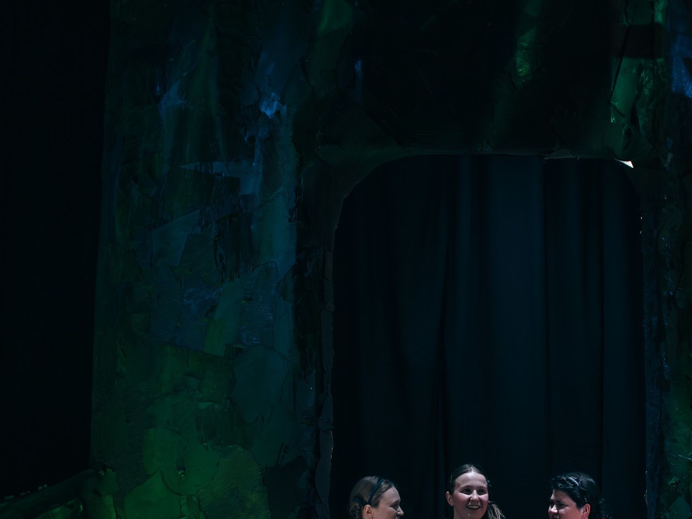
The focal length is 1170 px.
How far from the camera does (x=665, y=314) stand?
13.6ft

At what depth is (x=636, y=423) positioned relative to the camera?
5458 millimetres

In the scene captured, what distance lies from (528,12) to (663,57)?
512mm

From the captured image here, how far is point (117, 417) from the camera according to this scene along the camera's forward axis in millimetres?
4447

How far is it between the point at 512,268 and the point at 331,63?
1834mm

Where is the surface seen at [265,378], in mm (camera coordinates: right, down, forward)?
(-283, 422, 4148)

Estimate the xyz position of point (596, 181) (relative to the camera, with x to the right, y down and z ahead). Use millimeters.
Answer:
(1238, -387, 5748)

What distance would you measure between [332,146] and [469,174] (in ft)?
5.42

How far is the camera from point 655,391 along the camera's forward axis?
4143mm

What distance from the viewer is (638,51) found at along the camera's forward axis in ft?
13.6

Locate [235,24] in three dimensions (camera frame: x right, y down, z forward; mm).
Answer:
(-395, -853, 4416)

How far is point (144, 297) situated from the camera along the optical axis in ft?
14.6

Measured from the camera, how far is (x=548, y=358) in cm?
561

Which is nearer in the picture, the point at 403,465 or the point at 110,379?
the point at 110,379

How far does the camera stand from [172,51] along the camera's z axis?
4569 millimetres

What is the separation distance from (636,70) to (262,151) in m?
1.37

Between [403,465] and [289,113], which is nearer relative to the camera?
[289,113]

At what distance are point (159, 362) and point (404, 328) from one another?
1.60 meters

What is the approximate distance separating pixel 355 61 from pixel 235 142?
534 millimetres

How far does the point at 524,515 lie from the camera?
5.40 m
